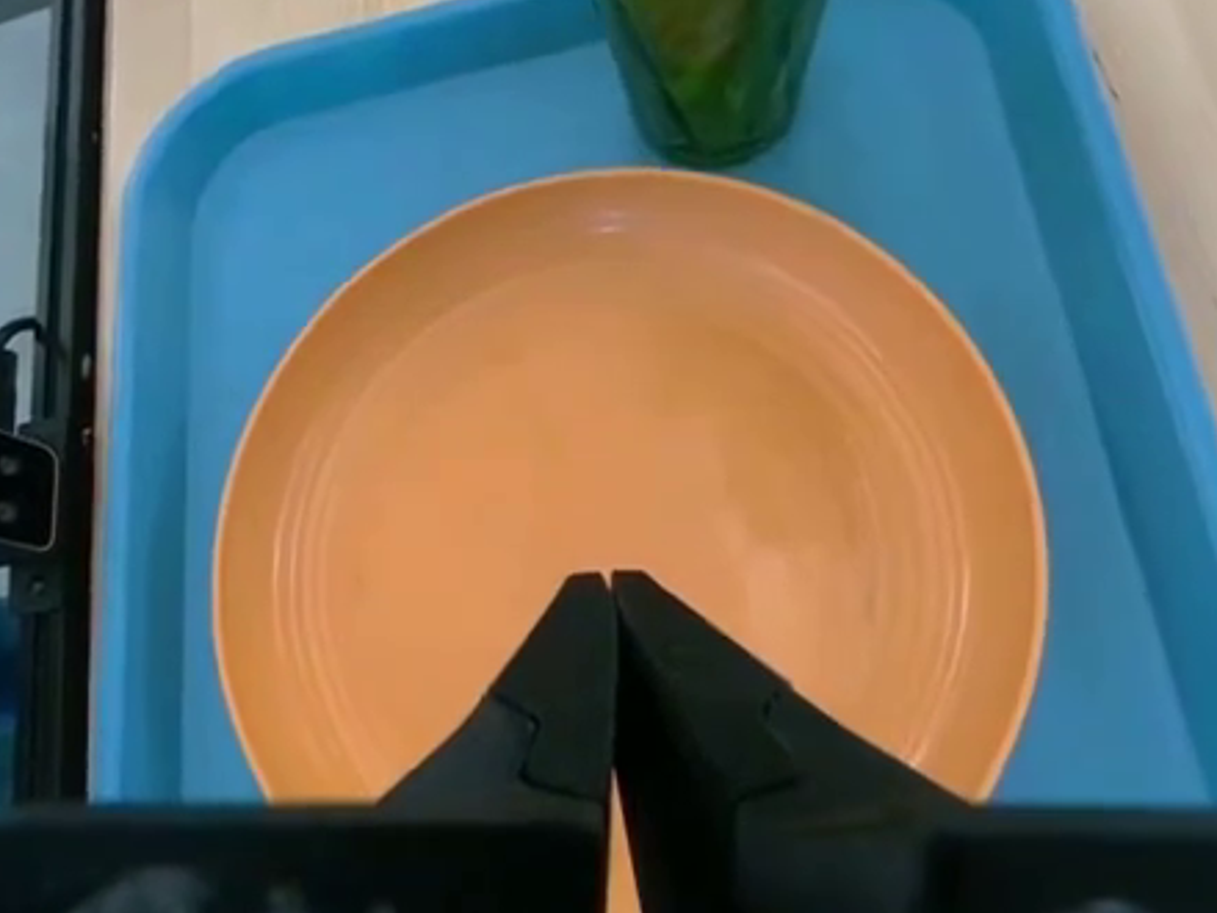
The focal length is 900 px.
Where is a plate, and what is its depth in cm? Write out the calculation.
Location: (634, 374)
Endpoints: (228, 484), (1033, 484)
Apparent size = 1033 - 228 = 805 px
True size ≈ 25.5 cm
Distance = focal length × true size / apparent size = 900 × 25.5 / 805 = 28.5 cm
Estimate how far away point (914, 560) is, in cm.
25.9
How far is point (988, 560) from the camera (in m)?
0.253
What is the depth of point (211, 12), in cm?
41.8
